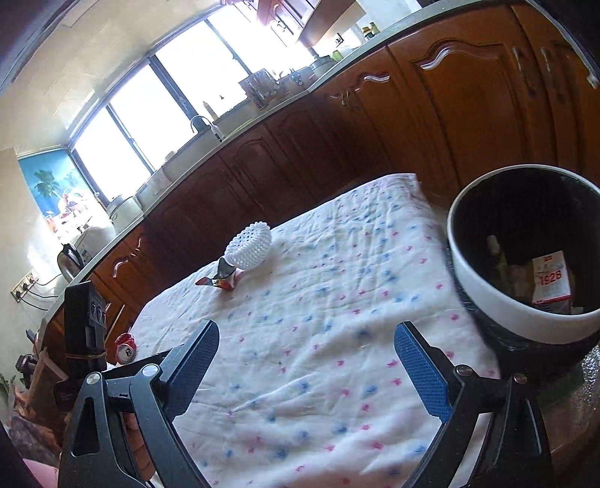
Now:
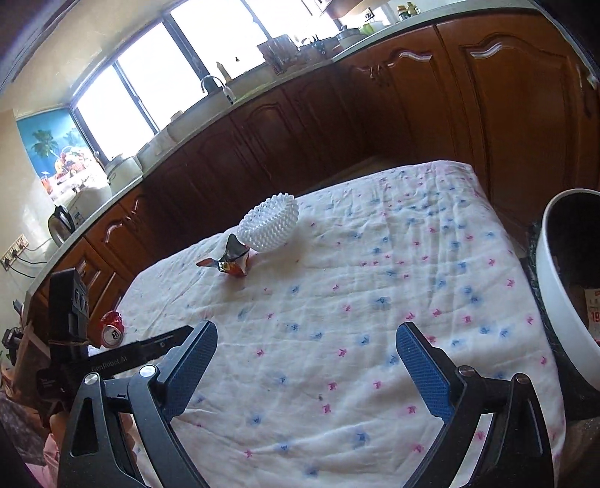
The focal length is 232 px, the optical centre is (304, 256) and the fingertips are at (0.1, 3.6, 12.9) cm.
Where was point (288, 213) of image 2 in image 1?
[262, 236]
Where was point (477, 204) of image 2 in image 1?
[409, 205]
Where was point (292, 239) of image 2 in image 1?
[268, 257]
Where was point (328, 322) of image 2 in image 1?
[287, 310]
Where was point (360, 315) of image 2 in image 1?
[308, 302]
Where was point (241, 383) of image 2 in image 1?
[228, 363]
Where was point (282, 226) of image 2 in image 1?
[258, 247]
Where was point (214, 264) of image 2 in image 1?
[209, 282]
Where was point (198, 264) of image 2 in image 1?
[197, 283]
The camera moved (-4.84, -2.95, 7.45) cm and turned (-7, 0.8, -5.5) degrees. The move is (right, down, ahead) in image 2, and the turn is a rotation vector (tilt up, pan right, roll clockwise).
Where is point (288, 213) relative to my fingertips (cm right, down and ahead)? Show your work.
Match in image 1: (262, 236)
Lens distortion: small
With the camera's turn undone = (262, 236) rotated by (7, -0.8, 5.5) degrees = (261, 203)
Shift in x = 261 - 288 = -27 px
Pixels from centre = 261 - 304 = -43 px
Depth = (focal length · move right - pixels from centre · move ahead) / shift = (232 · (-4.84) - (-43) · 7.45) / (-27) = (-1122.88 - (-320.35)) / (-27) = -802.53 / (-27) = 29.7 cm
Right of the camera ≈ -2.0 cm
Down from the camera ≈ -5.7 cm
Offset = (right, down, depth) - fingertips = (-2.0, -5.7, 29.7) - (0.1, 3.6, 12.9) = (-2.1, -9.3, 16.8) cm
Between the fingers? no
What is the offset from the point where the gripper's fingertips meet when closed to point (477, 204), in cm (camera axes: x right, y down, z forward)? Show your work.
Match in image 1: (409, 205)
Lens distortion: too large to triangulate
Depth ≈ 19.8 cm
Right of the camera ≈ 19.1 cm
Down from the camera ≈ -5.8 cm
Offset = (right, down, depth) - fingertips = (19.1, -5.8, 19.8) - (0.1, 3.6, 12.9) = (19.0, -9.4, 6.9) cm
Between the fingers? no
